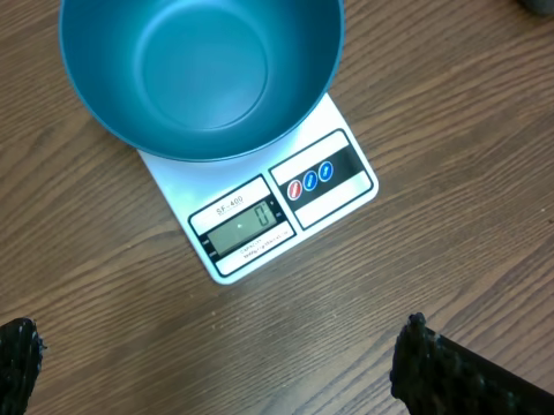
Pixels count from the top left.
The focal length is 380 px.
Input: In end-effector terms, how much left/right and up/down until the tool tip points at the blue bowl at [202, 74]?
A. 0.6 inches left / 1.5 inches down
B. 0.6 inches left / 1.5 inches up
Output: B.
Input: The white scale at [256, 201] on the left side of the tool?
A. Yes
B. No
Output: B.
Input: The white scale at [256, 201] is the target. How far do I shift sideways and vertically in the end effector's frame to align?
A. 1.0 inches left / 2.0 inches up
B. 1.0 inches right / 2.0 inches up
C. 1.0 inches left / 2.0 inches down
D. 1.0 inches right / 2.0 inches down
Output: D.
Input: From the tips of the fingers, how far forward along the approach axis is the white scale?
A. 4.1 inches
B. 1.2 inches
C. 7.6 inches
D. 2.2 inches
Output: C.
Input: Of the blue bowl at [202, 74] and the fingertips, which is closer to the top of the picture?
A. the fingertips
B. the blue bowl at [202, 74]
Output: B.
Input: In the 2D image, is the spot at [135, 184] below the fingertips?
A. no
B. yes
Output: A.
